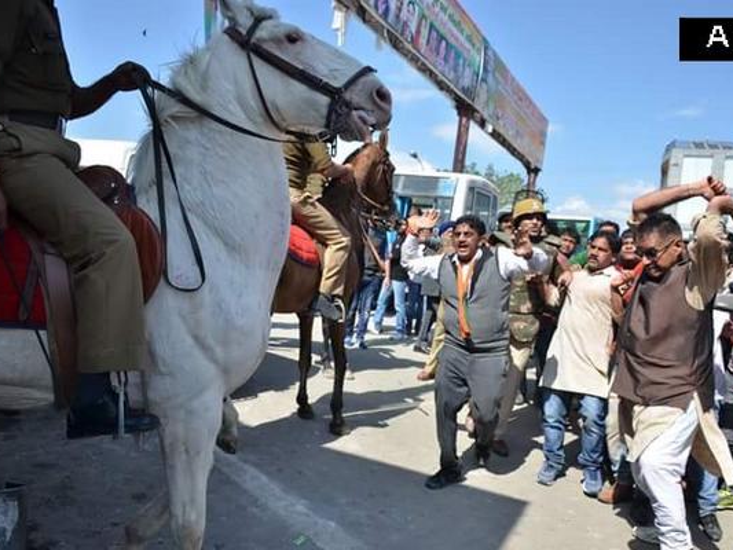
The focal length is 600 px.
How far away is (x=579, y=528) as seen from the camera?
12.6 ft

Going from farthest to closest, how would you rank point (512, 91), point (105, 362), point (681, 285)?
point (512, 91) > point (681, 285) > point (105, 362)

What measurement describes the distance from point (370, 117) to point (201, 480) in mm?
1652

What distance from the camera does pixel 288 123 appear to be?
261cm

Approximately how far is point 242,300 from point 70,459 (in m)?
2.55

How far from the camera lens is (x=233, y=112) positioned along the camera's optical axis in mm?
2519

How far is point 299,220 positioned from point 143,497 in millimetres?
2354

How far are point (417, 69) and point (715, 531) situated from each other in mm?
12393

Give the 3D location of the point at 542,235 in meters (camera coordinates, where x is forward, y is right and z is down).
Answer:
(5.82, 1.74, -0.39)

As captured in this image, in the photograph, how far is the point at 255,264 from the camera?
2563 mm

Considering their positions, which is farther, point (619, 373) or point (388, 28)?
point (388, 28)

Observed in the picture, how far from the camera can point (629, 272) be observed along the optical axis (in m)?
4.45

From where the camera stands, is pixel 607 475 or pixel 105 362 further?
pixel 607 475

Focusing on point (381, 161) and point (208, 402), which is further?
point (381, 161)

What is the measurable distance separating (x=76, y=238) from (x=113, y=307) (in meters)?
0.26

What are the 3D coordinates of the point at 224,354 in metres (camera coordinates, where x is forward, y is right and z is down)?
(2.44, -0.57, 0.32)

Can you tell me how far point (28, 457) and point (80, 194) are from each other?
9.46ft

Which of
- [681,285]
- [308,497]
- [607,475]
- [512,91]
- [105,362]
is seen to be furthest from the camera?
[512,91]

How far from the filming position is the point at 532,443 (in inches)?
218

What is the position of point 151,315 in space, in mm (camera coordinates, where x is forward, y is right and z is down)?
(2313, -815, 154)

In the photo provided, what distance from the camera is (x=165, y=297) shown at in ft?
7.64

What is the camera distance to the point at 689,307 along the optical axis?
3.21m

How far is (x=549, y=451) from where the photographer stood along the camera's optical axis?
462 cm
